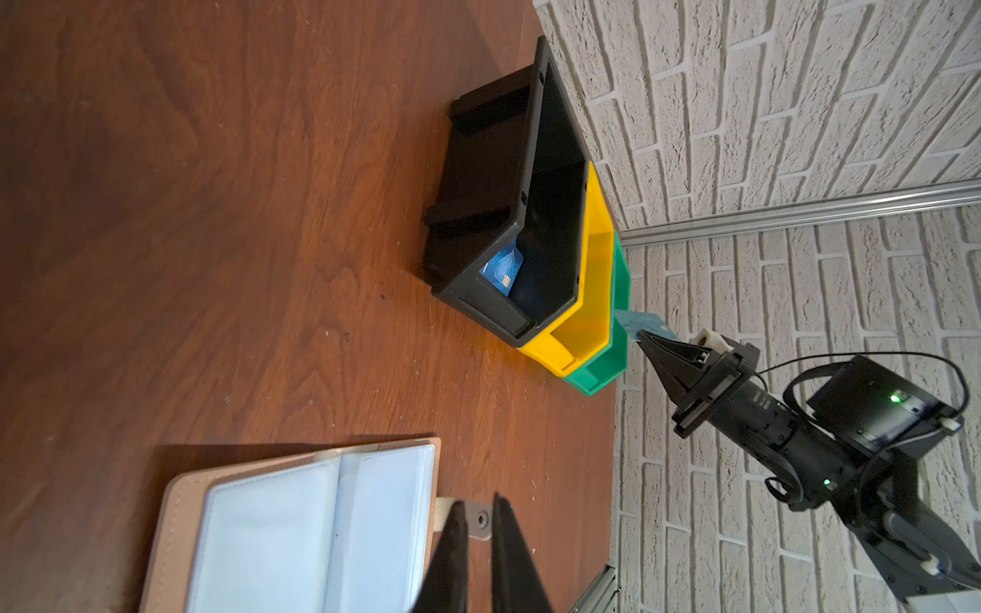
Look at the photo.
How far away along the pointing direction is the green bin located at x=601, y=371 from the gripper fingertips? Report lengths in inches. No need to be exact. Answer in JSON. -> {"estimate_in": 13}
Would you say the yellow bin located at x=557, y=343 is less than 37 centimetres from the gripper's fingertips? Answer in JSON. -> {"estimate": true}
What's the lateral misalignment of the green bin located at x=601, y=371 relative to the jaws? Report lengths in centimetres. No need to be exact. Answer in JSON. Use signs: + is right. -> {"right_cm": 17}
